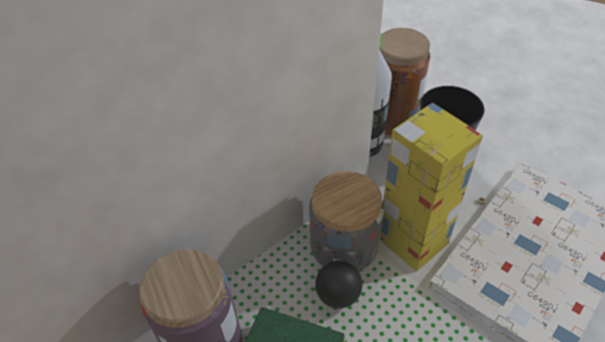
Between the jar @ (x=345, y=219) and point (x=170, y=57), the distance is 27.3 centimetres.
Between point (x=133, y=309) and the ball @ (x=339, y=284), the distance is 22.9 centimetres.
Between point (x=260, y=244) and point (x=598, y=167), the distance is 50.9 centimetres.
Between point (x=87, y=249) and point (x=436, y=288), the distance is 40.1 centimetres.
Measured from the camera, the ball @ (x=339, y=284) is 60.9 centimetres away.
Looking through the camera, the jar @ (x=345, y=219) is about 60.6 centimetres away.
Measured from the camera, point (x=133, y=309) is 59.3 centimetres away.
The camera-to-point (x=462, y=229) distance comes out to 71.9 centimetres.
